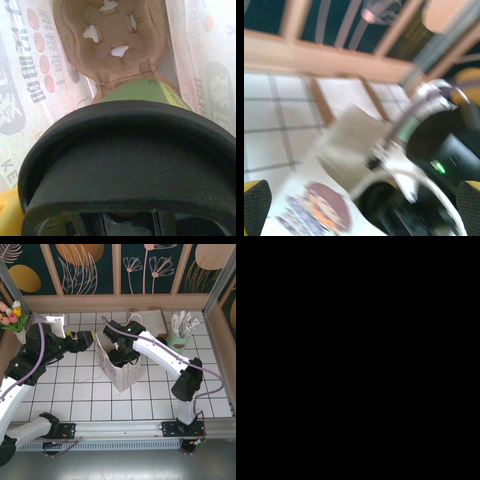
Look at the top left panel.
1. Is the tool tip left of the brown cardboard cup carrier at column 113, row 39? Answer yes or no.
no
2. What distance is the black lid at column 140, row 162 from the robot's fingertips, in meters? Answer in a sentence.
The distance from the fingertips to the black lid at column 140, row 162 is 0.05 metres.
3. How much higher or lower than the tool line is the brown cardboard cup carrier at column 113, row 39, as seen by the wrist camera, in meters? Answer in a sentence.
In gripper coordinates, the vertical delta from the gripper's pointing axis to the brown cardboard cup carrier at column 113, row 39 is 0.06 metres up.
